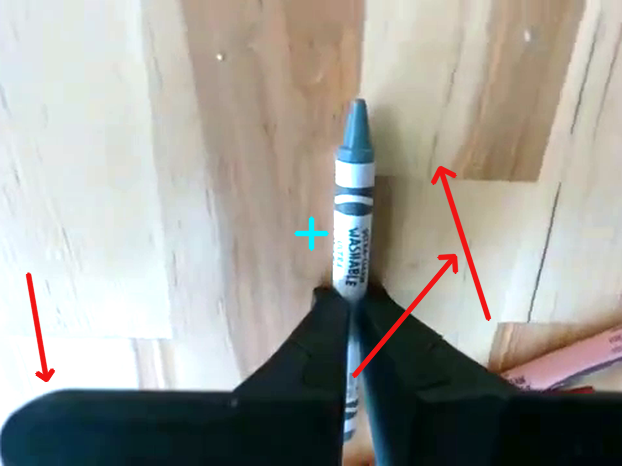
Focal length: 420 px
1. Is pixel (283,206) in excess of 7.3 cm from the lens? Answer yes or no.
yes
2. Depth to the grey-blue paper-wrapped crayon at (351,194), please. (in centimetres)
9.0
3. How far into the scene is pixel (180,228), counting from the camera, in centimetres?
10.0
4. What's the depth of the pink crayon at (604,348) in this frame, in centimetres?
11.3
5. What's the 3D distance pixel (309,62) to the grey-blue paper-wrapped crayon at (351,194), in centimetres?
2.8
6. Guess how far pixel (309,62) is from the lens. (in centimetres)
8.6
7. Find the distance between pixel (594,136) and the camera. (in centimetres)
9.4
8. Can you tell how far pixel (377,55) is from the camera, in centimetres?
8.6
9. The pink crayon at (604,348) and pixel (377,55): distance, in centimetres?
9.9
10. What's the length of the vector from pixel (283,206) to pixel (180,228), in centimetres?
2.5
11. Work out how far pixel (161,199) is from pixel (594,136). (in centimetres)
10.0
